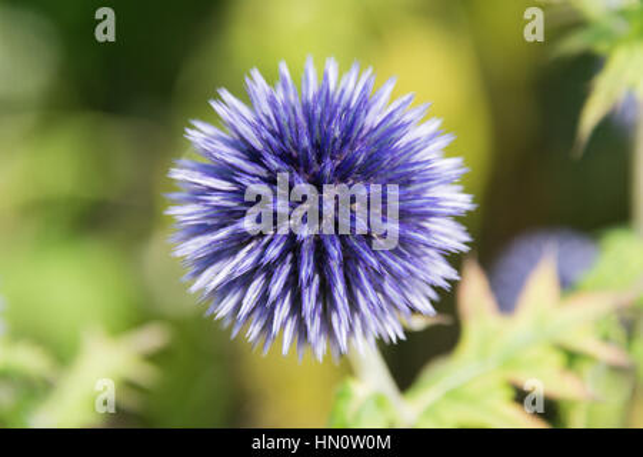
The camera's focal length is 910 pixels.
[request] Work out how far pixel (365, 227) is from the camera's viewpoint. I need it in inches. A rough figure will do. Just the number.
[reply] 5
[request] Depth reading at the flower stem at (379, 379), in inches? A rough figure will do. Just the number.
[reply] 5
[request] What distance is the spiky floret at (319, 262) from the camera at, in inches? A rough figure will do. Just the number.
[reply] 5
